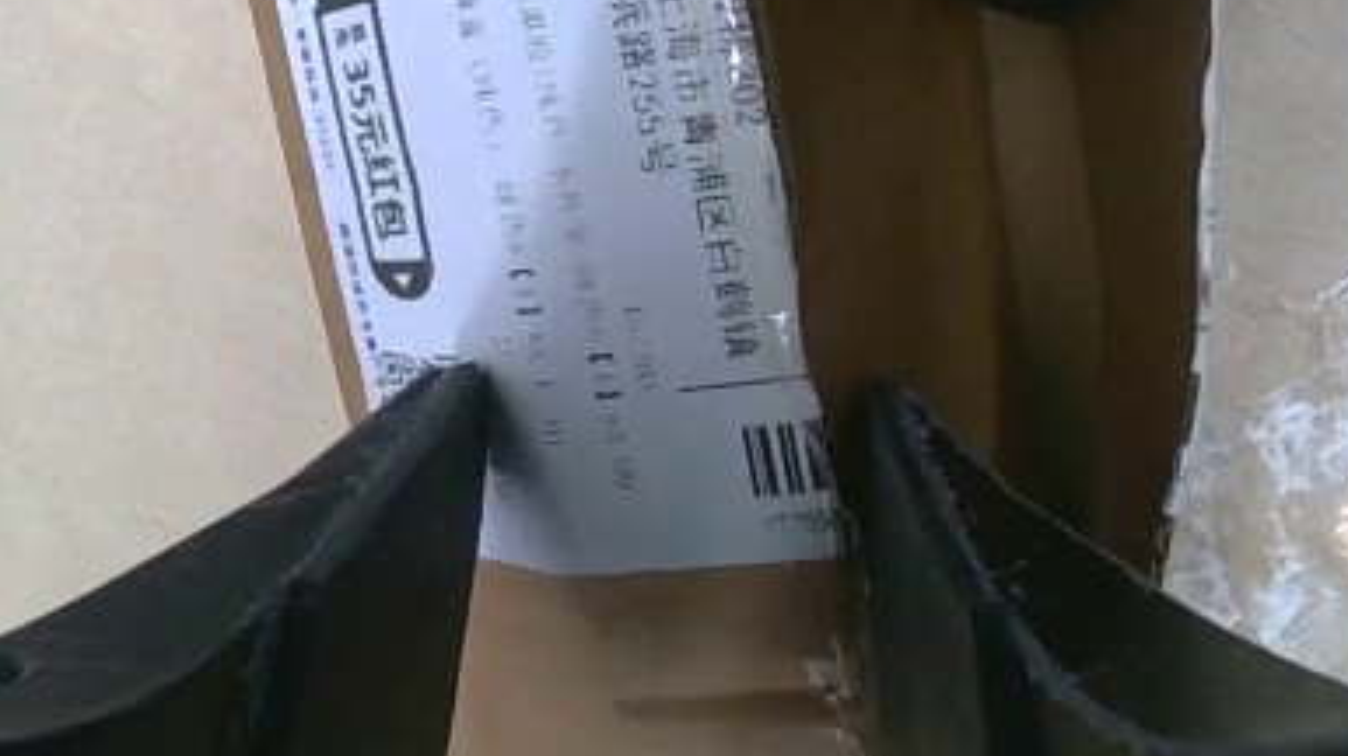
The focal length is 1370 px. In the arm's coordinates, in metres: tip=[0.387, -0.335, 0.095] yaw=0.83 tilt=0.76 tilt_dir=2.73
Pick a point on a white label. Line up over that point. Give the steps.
White label: pixel (519, 29)
Going straight down, the gripper lands at: (672, 404)
Error right in the image ≈ -0.014 m
Error up in the image ≈ 0.041 m
Image right, in the arm's axes = (cos(yaw), sin(yaw)) = (cos(0.83), sin(0.83)) = (0.675, 0.738)
Image up, in the arm's axes = (-sin(yaw), cos(yaw)) = (-0.738, 0.675)
Move = error right * image right + error up * image up = -0.014 * (0.675, 0.738) + 0.041 * (-0.738, 0.675) = (-0.040, 0.017) m
Target = tip + move = (0.387, -0.335) + (-0.040, 0.017) = (0.347, -0.318) m
Length of the move = sqrt((-0.040)^2 + 0.017^2) = 0.043 m
Lined up before moving (within 0.02 m)? 0.043 >= 0.02, so no
